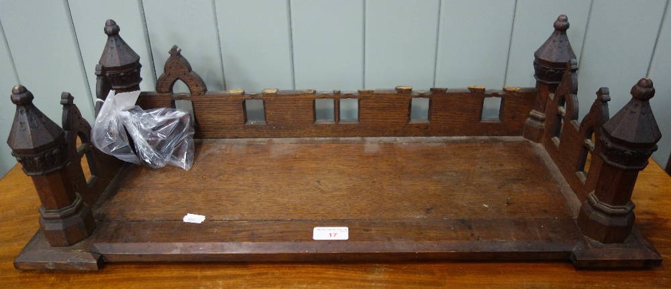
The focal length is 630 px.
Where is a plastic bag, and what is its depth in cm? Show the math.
Position in the image: (143, 133)
Edges: (95, 119), (193, 147)
Size in the image = sqrt((193 - 95)^2 + (147 - 119)^2) = 102 px
True size: about 10.5 cm
Distance from the camera = focal length * true size / size in the image = 630 * 10.5 / 102 = 64.9 cm
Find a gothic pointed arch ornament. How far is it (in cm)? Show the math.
Position in the image: (180, 74)
Edges: (166, 64), (204, 94)
Size in the image = sqrt((204 - 166)^2 + (94 - 64)^2) = 48 px
True size: about 5.1 cm
Distance from the camera = focal length * true size / size in the image = 630 * 5.1 / 48 = 66.9 cm
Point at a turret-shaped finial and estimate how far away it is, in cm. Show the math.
Position in the image: (621, 167)
Edges: (599, 241), (647, 78)
Size in the image = sqrt((647 - 599)^2 + (241 - 78)^2) = 170 px
True size: about 13.8 cm
Distance from the camera = focal length * true size / size in the image = 630 * 13.8 / 170 = 51.1 cm
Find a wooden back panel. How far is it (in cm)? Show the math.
Position in the image: (371, 113)
Edges: (143, 108), (527, 113)
Size in the image = sqrt((527 - 143)^2 + (113 - 108)^2) = 384 px
True size: about 42.1 cm
Distance from the camera = focal length * true size / size in the image = 630 * 42.1 / 384 = 69.1 cm
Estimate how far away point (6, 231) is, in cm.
58.4
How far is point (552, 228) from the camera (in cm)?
55.1
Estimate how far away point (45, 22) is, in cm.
70.3
